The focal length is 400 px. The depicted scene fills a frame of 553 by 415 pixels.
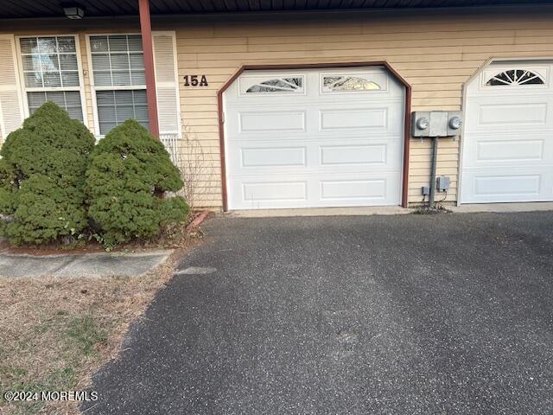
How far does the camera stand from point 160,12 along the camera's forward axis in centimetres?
568

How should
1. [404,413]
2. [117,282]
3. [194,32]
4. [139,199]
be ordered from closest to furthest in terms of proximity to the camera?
1. [404,413]
2. [117,282]
3. [139,199]
4. [194,32]

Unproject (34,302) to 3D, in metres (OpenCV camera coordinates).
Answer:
(-1.85, 0.72, 3.03)

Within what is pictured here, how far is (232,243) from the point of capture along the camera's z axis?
460 cm

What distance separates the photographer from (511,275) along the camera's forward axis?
11.4ft

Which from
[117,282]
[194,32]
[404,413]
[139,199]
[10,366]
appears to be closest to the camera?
[404,413]

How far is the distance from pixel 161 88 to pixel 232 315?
4.23m

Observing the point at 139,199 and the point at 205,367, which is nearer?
the point at 205,367

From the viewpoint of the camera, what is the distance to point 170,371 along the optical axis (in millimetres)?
2215

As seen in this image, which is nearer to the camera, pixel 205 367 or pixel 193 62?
pixel 205 367

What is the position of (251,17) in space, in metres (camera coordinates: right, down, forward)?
(-0.37, -2.73, 5.71)

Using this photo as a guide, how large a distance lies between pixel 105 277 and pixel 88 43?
4096 millimetres

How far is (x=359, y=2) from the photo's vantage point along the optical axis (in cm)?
538

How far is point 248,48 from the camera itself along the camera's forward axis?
585 centimetres

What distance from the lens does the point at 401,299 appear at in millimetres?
3059

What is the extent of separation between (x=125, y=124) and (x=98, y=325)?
2.41 metres

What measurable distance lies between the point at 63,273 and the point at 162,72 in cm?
347

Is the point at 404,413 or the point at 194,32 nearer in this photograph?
the point at 404,413

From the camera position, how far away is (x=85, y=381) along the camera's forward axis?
211 centimetres

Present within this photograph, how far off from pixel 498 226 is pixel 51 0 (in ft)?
21.1

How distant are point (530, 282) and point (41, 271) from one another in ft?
14.3

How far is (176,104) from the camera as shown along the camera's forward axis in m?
5.98

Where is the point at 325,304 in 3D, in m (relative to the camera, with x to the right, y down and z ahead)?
(0.37, 0.74, 3.00)
